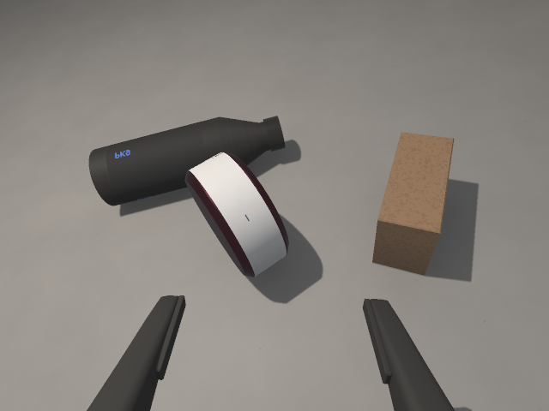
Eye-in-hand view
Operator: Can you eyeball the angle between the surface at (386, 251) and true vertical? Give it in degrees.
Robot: about 0°
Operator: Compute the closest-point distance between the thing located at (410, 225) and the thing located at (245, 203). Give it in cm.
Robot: about 6 centimetres
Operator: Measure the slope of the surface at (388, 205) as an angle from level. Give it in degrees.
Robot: about 1°
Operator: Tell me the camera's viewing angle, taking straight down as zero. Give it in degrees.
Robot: about 39°
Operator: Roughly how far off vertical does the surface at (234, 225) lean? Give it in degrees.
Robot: about 46°
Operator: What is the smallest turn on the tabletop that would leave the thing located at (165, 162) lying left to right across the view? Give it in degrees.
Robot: about 11°
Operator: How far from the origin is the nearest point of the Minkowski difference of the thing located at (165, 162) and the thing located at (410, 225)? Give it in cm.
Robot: about 9 centimetres
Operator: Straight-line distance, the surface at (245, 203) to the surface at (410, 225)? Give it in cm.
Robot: about 10 centimetres
